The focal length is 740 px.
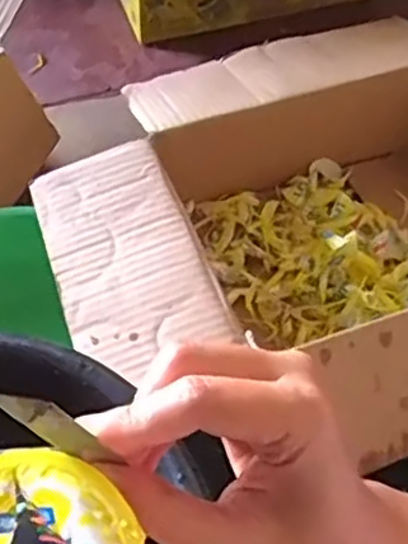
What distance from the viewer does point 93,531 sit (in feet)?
0.763

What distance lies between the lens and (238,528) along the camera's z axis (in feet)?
0.805

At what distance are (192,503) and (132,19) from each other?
2.696ft

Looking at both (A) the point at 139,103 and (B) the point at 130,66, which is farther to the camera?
(B) the point at 130,66

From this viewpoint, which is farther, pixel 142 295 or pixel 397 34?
pixel 397 34

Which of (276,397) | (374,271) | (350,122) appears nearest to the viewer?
(276,397)

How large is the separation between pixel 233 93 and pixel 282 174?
0.175 metres

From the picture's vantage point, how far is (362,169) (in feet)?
2.722

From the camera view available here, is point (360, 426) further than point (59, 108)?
No

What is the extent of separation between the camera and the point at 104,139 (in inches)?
32.03

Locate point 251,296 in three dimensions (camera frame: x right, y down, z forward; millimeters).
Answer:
(44, 22, 710)

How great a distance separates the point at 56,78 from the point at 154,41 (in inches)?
5.54

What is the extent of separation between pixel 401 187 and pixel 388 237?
10.3 cm

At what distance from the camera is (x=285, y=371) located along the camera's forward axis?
251 mm

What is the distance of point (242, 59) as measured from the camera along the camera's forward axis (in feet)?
2.492

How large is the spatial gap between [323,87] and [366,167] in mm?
129

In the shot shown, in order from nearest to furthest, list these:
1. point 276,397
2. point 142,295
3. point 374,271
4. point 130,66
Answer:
point 276,397 < point 142,295 < point 374,271 < point 130,66

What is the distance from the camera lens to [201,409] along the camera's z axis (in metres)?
0.229

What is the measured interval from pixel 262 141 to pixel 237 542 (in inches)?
24.73

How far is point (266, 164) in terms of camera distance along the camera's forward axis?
85.1cm

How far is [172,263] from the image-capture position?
594 mm

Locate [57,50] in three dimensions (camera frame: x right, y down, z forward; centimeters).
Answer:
(-19.1, -29.1, 93.6)

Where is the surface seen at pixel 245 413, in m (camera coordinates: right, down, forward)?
(0.012, 0.042, 0.232)
